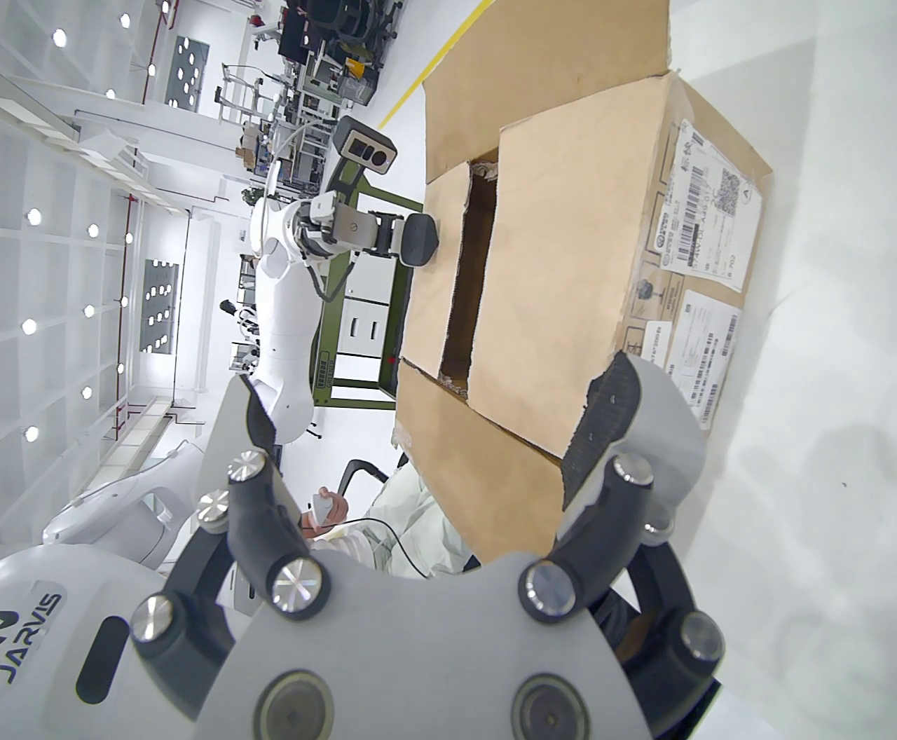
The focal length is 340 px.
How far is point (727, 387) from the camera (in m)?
0.266
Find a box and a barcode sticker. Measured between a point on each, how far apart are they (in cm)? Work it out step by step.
Box: pixel (614, 230), depth: about 18.7 cm
Barcode sticker: pixel (711, 209), depth: about 20.6 cm
Gap across the image: about 8.1 cm
Depth gap = 20.6 - 18.7 = 1.9 cm
Total distance = sqrt(gap across the image^2 + depth gap^2) = sqrt(8.1^2 + 1.9^2) = 8.3 cm
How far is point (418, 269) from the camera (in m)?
0.428
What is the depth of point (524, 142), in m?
0.258
